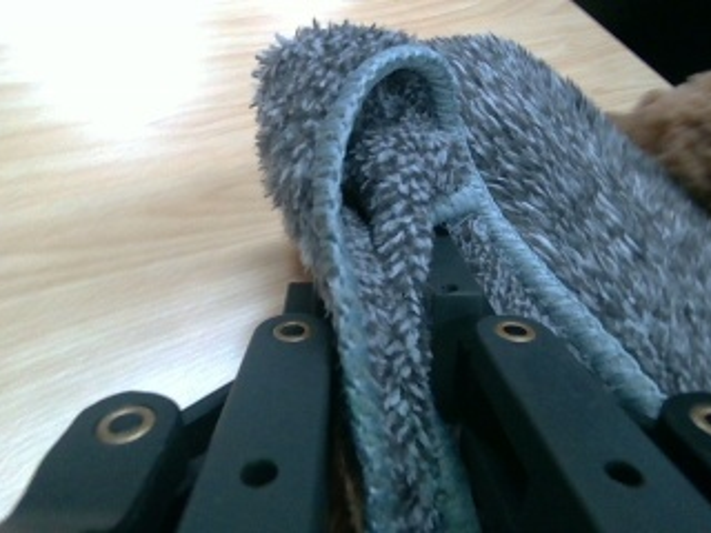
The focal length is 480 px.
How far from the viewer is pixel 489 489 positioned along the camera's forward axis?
70mm

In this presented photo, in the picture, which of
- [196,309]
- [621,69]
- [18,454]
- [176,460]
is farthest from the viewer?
[621,69]

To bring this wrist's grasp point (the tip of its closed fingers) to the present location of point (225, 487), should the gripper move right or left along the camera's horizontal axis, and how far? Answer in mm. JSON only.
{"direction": "left", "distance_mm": 21}

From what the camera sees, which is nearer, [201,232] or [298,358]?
[298,358]

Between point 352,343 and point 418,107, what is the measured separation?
0.216ft

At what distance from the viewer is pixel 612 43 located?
488 millimetres

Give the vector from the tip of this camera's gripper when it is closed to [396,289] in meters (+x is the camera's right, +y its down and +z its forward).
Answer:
(-0.001, 0.002, -0.027)

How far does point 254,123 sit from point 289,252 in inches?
3.56

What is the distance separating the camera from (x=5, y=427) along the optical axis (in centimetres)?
16.3

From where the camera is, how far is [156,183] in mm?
235

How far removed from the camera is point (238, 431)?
57 mm

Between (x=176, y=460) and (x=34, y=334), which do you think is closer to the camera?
(x=176, y=460)

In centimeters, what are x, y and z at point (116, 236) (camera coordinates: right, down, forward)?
(-10.7, -1.3, 21.4)

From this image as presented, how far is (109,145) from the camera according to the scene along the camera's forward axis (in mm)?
239

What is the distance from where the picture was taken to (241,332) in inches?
8.13

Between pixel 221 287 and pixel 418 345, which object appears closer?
pixel 418 345

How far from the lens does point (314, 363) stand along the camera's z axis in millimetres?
71

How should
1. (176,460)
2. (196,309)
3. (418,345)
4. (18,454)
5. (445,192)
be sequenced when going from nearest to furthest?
(176,460), (418,345), (445,192), (18,454), (196,309)

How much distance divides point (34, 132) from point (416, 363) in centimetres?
23.9

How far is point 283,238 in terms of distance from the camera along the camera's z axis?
23.9 centimetres

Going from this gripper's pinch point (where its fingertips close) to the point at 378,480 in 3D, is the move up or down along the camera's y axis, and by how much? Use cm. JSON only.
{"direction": "down", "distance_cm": 3.0}

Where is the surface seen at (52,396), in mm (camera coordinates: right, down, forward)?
(-110, 47, 172)

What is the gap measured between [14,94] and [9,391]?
158 millimetres

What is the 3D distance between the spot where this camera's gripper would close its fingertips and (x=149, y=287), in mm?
134

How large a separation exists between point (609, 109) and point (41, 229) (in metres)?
0.422

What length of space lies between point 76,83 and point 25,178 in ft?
0.231

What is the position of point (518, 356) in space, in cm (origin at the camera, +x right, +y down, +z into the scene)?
(2.4, 1.3, 7.1)
